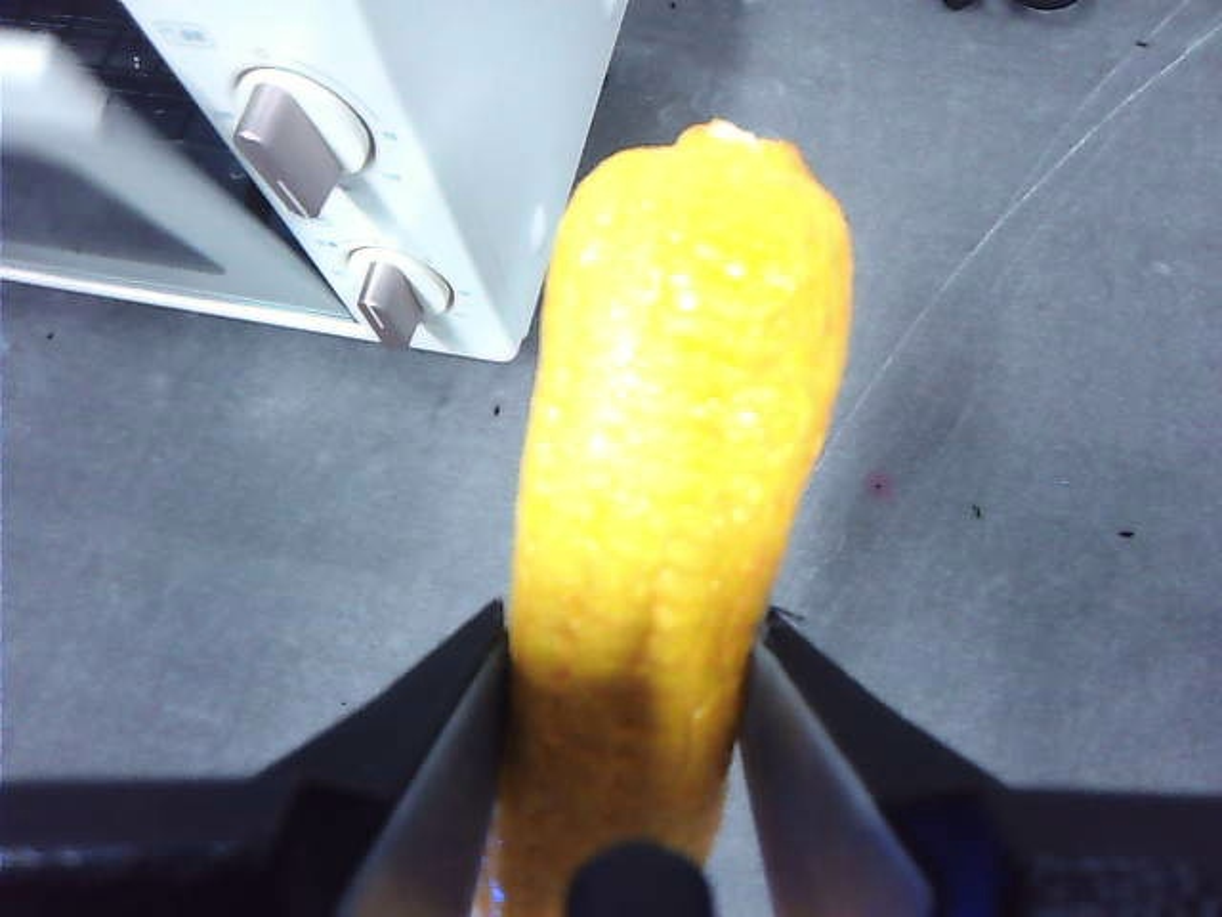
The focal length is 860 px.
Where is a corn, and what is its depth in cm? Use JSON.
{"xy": [669, 476], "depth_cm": 9.6}
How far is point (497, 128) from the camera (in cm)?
27.2
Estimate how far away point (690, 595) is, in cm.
10.0
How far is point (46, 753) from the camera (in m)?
0.330
